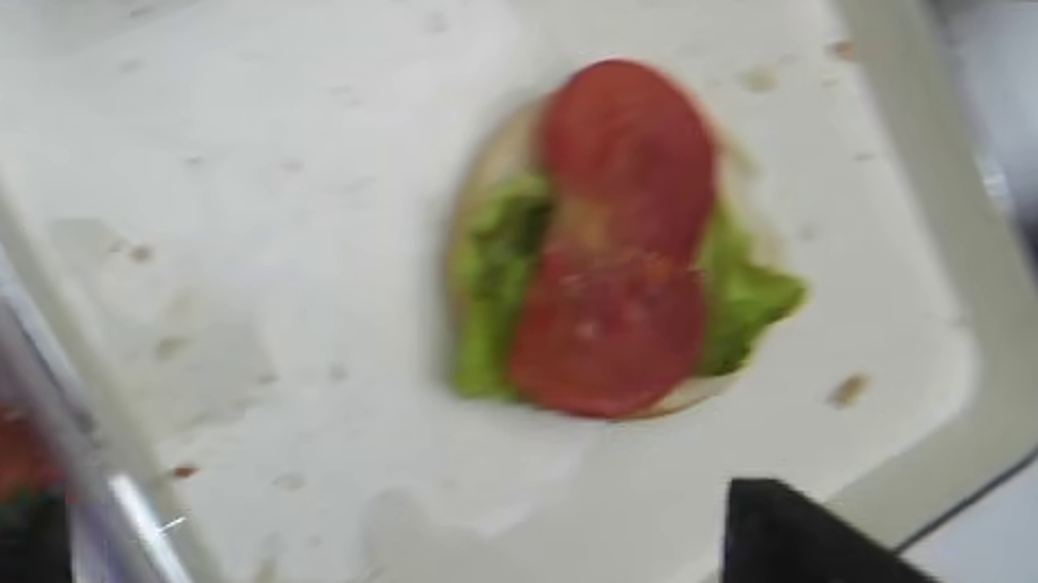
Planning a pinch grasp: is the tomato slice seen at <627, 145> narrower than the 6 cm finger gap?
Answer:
Yes
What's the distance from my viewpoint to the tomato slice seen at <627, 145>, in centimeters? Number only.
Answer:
26.9
